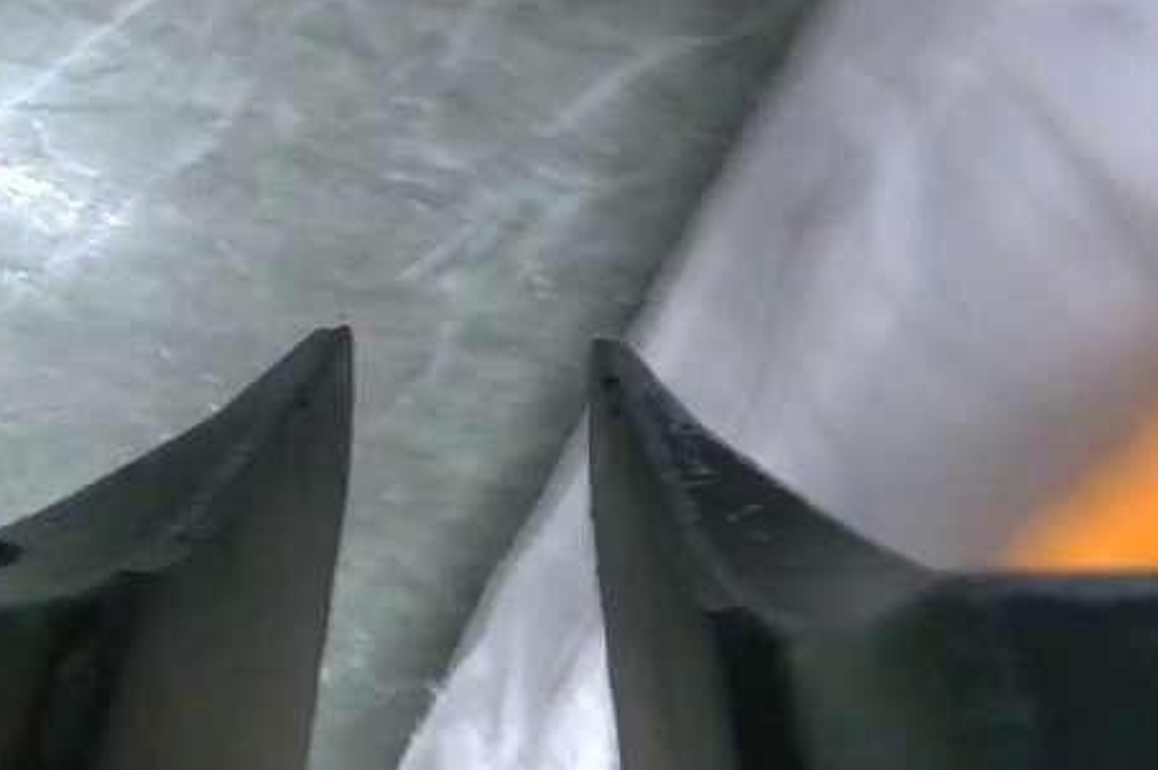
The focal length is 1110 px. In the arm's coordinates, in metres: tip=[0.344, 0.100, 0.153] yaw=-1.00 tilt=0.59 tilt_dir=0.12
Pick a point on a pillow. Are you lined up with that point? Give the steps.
Pillow: at (1070, 118)
Where the gripper would land: (332, 100)
Error right in the picture ~ 0.089 m
Error up in the picture ~ 0.029 m
Picture right, in the arm's axes = (cos(yaw), sin(yaw)) = (cos(-1.00), sin(-1.00)) = (0.540, -0.841)
Picture up, in the arm's axes = (-sin(yaw), cos(yaw)) = (0.841, 0.540)
Move = error right * picture right + error up * picture up = 0.089 * (0.540, -0.841) + 0.029 * (0.841, 0.540) = (0.072, -0.059) m
Target = tip + move = (0.344, 0.100) + (0.072, -0.059) = (0.416, 0.041) m
Distance to move = sqrt(0.072**2 + (-0.059)**2) = 0.093 m
Lined up (within 0.02 m)? 0.093 >= 0.02, so no
